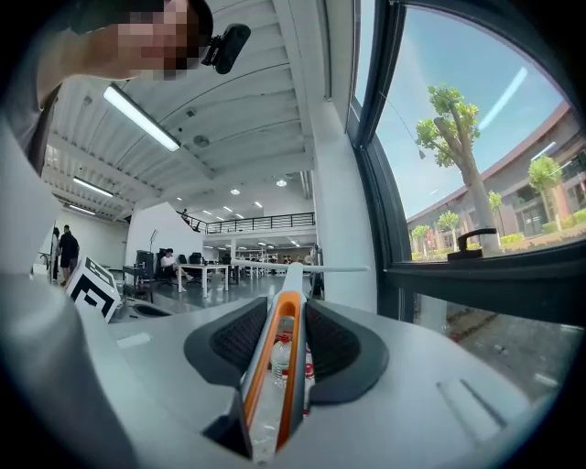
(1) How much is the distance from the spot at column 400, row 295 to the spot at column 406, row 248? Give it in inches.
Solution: The spot at column 400, row 295 and the spot at column 406, row 248 are 9.9 in apart.
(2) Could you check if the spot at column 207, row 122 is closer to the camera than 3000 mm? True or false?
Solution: True
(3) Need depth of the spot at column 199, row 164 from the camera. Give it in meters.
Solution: The camera sees the spot at column 199, row 164 at a depth of 2.158 m.
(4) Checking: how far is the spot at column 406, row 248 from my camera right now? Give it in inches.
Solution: Looking through the camera, the spot at column 406, row 248 is about 22.9 in away.
